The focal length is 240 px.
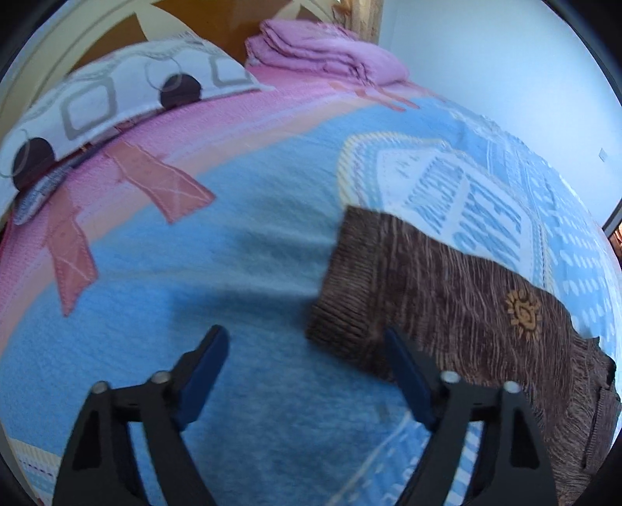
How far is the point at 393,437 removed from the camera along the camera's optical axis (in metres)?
0.099

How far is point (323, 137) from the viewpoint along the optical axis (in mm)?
271

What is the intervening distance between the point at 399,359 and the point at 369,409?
4.3 cm

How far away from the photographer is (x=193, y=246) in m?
0.152

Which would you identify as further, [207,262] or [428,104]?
[428,104]

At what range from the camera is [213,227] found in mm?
164

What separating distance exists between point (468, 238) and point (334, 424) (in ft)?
0.688

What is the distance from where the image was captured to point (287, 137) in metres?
0.261

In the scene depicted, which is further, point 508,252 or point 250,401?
point 508,252

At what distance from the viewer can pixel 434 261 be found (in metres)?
0.166

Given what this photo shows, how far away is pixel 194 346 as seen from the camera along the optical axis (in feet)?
0.380

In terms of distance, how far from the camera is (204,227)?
0.535ft

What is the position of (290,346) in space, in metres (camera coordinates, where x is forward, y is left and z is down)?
(0.125, 0.007, 0.045)

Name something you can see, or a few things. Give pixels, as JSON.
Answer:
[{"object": "patterned pillow", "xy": [97, 104]}, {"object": "folded pink blanket", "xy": [331, 54]}]

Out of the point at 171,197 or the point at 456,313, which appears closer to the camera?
the point at 456,313

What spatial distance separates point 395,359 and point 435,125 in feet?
1.619

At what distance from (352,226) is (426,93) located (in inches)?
36.82

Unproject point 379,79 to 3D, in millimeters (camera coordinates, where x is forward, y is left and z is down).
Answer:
(521, -226, -553)
